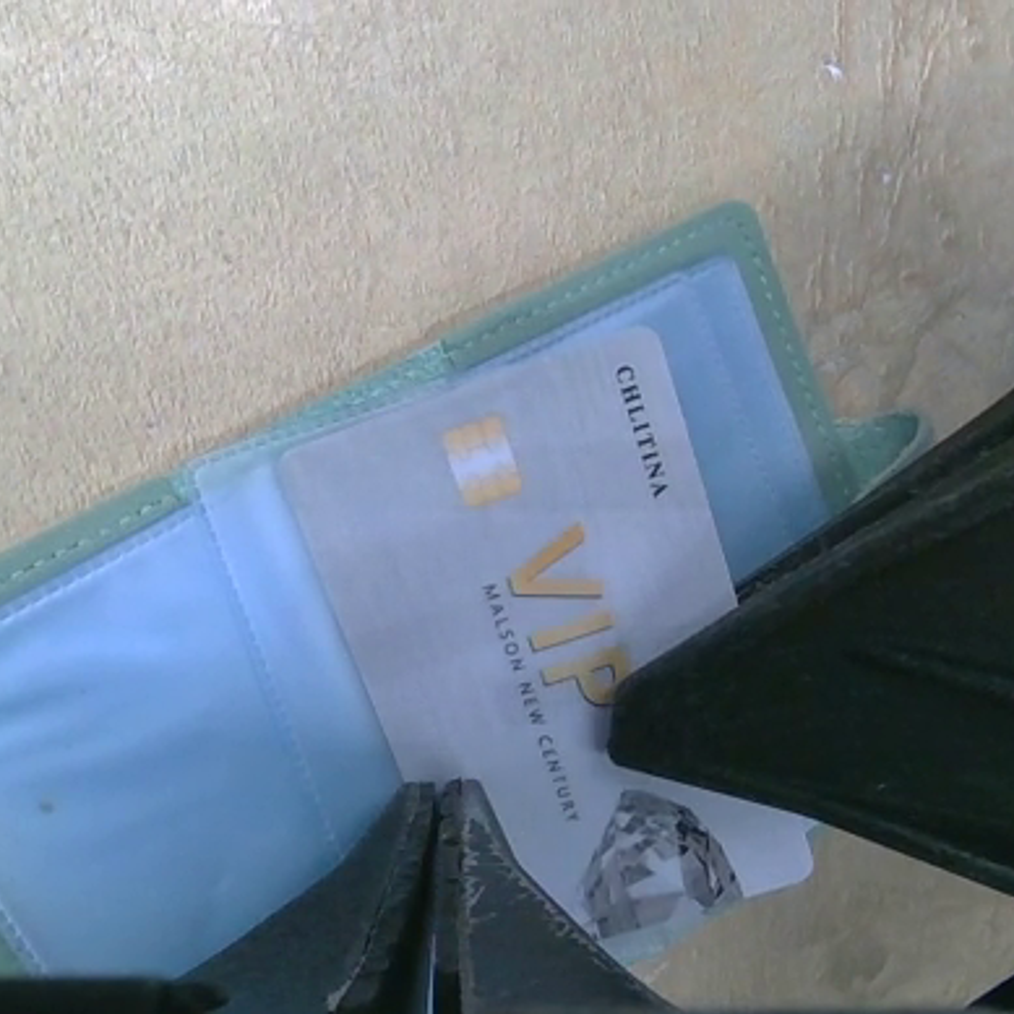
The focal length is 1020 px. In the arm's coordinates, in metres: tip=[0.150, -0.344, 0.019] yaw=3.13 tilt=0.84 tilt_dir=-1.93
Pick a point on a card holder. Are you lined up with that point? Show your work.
Card holder: at (82, 757)
Where the gripper would land if lowered straight down: (424, 797)
Gap right in the picture ≈ -0.048 m
Gap up in the picture ≈ 0.008 m
Picture right, in the arm's axes = (cos(yaw), sin(yaw)) = (cos(3.13), sin(3.13)) = (-1.000, 0.012)
Picture up, in the arm's axes = (-sin(yaw), cos(yaw)) = (-0.012, -1.000)
Move = gap right · picture right + gap up · picture up = -0.048 · (-1.000, 0.012) + 0.008 · (-0.012, -1.000) = (0.048, -0.009) m
Target = tip + move = (0.150, -0.344) + (0.048, -0.009) = (0.198, -0.353) m
Length of the move = √(0.048² + (-0.009)²) = 0.049 m
Lined up (within 0.02 m)? 0.049 ≥ 0.02, so no
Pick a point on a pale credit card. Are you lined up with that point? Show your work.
Pale credit card: at (512, 535)
Where the gripper would land if lowered straight down: (424, 797)
Gap right in the picture ≈ 0.012 m
Gap up in the picture ≈ 0.039 m
Picture right, in the arm's axes = (cos(yaw), sin(yaw)) = (cos(3.13), sin(3.13)) = (-1.000, 0.012)
Picture up, in the arm's axes = (-sin(yaw), cos(yaw)) = (-0.012, -1.000)
Move = gap right · picture right + gap up · picture up = 0.012 · (-1.000, 0.012) + 0.039 · (-0.012, -1.000) = (-0.012, -0.039) m
Target = tip + move = (0.150, -0.344) + (-0.012, -0.039) = (0.138, -0.383) m
Length of the move = √((-0.012)² + (-0.039)²) = 0.041 m
Lined up (within 0.02 m)? 0.041 ≥ 0.02, so no
